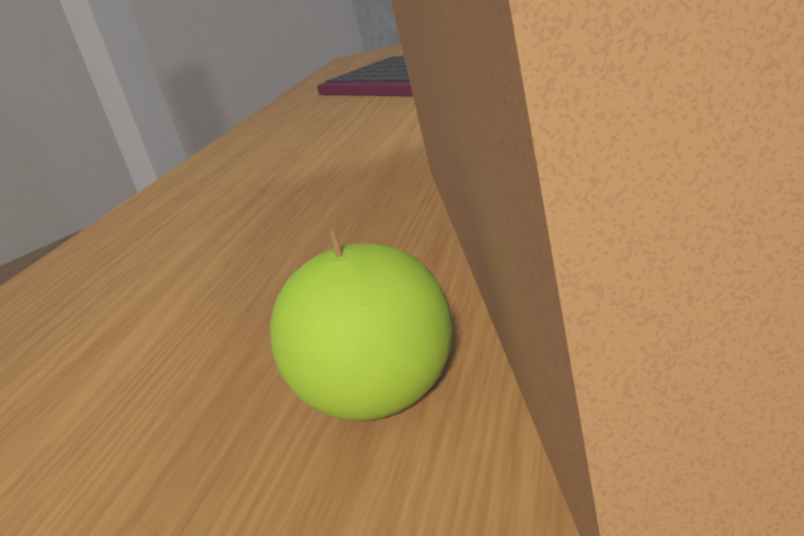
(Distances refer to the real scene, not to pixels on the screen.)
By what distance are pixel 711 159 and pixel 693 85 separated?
0.57 inches

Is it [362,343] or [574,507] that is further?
[362,343]

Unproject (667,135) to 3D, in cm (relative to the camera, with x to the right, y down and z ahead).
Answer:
(4.8, -2.4, 13.3)

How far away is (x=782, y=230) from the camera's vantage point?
14.2 centimetres

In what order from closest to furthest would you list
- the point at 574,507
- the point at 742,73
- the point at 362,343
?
1. the point at 742,73
2. the point at 574,507
3. the point at 362,343

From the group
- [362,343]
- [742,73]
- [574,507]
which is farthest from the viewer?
[362,343]

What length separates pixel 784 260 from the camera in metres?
0.14

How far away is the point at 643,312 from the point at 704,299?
1.2 centimetres

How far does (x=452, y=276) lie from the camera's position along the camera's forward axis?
377 millimetres

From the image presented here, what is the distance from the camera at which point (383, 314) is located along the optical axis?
24.8 cm

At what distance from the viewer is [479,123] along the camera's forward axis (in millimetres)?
199

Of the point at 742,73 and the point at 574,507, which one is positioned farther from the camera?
the point at 574,507

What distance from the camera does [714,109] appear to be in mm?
132

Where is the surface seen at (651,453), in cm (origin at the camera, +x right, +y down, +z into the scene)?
(5.5, 4.0, 16.1)

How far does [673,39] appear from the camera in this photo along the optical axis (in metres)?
0.13

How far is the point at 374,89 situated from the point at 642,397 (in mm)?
746

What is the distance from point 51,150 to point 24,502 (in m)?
3.32

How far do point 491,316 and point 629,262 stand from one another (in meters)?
0.18

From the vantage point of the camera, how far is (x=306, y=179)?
609 mm

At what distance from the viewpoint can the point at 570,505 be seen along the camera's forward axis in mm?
210

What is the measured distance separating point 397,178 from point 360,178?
37mm

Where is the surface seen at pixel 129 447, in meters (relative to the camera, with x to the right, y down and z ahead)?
(-0.112, 0.074, 0.304)
